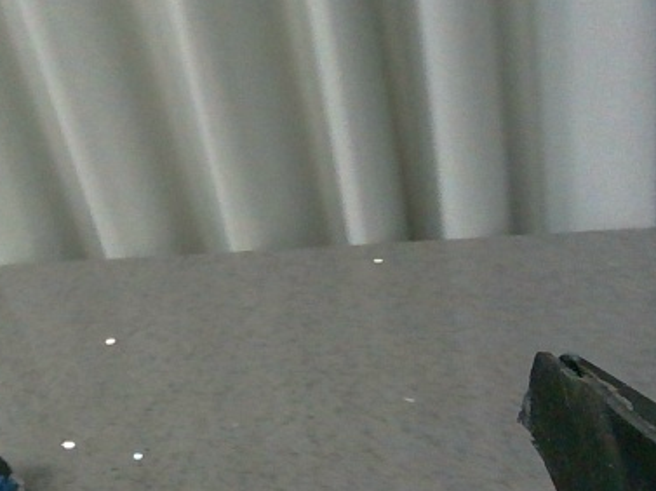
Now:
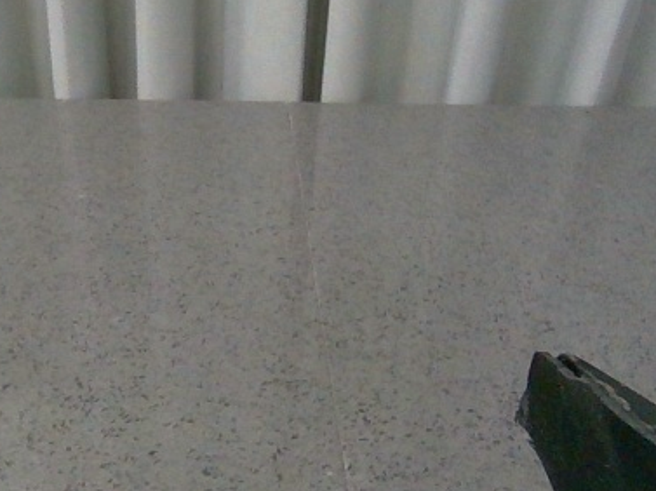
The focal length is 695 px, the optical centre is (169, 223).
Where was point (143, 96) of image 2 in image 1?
[452, 234]
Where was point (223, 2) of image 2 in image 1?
[543, 120]
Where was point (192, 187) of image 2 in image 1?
hidden
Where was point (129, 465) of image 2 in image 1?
out of view
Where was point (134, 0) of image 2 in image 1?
[433, 133]
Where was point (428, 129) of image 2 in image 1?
out of view
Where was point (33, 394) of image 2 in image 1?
out of view
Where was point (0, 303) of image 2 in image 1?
out of view
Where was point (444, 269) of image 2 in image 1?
out of view
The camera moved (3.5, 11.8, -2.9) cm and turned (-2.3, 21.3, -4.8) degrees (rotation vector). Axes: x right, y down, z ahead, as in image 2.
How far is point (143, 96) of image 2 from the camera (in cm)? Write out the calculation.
Match in image 1: (452, 234)
Lens distortion: small
With the camera's turn undone = (452, 234) rotated by (2.3, -21.3, 4.8) degrees = (179, 218)
Parallax in y = 218 - 96 = 122 px
Pixels from centre = 218 - 223 = -5 px
Depth = (focal length × move down - pixels from centre × move ahead) / parallax = (695 × 11.8 - (-5) × (-2.9)) / 122 = (8201 - 14.5) / 122 = 8186.5 / 122 = 67.1 cm
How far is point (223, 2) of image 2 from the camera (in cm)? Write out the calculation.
Match in image 1: (543, 120)
Lens distortion: small
With the camera's turn undone = (543, 120) rotated by (2.3, -21.3, 4.8) degrees = (263, 123)
Parallax in y = 123 - 2 = 121 px
Pixels from centre = 123 - 223 = -100 px
Depth = (focal length × move down - pixels from centre × move ahead) / parallax = (695 × 11.8 - (-100) × (-2.9)) / 121 = (8201 - 290) / 121 = 7911 / 121 = 65.4 cm
